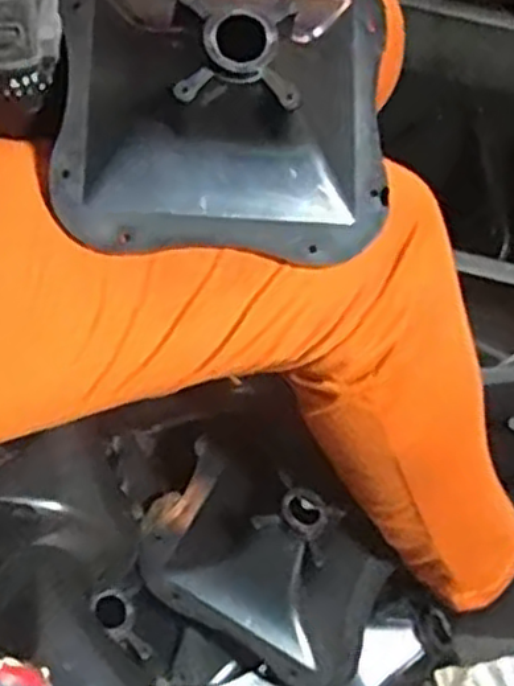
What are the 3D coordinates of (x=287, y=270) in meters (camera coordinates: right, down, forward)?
(0.016, -0.040, 0.483)

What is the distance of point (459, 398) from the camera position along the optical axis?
577 millimetres

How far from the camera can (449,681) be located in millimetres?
818

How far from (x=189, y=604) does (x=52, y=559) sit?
111 mm

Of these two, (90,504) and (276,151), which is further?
(90,504)

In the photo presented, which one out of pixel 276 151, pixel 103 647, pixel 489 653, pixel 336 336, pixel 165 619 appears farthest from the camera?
pixel 489 653

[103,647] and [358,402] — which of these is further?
[103,647]

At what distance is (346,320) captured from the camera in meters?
0.505

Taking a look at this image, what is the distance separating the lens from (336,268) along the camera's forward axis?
0.483 meters

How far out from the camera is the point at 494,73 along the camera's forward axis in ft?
2.778

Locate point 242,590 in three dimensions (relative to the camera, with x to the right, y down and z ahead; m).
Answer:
(-0.012, 0.187, 0.661)

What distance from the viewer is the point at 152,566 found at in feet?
2.184

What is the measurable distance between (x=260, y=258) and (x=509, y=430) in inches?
17.10

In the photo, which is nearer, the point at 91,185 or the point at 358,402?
the point at 91,185

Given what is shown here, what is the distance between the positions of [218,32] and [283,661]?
1.494 feet

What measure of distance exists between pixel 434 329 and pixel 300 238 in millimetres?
117

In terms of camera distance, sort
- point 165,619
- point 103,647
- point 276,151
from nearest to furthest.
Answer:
point 276,151 → point 103,647 → point 165,619

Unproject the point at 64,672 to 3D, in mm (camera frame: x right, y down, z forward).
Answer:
(-136, 231, 599)

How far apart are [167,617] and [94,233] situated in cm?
36.7

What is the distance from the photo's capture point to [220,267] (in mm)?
478

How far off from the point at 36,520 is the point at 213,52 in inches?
14.89

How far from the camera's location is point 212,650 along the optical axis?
0.692 meters

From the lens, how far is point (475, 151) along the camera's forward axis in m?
0.863
